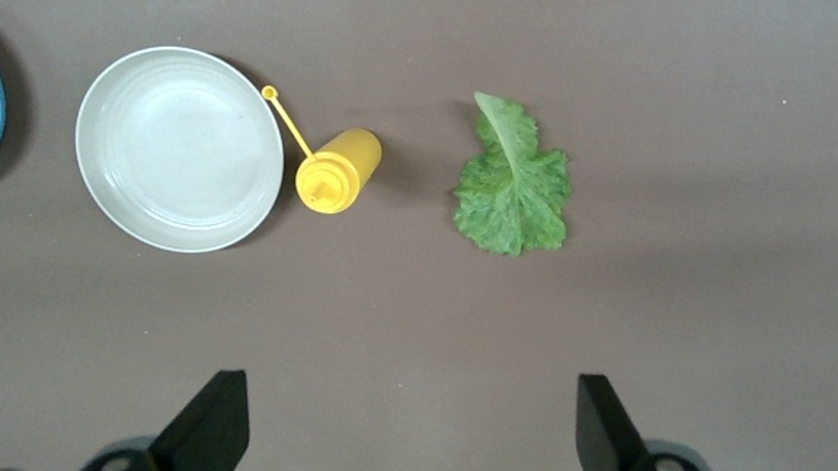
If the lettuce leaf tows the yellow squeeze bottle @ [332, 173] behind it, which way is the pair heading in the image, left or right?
right
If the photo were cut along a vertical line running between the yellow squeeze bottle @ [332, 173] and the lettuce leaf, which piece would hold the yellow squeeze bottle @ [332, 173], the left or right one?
left
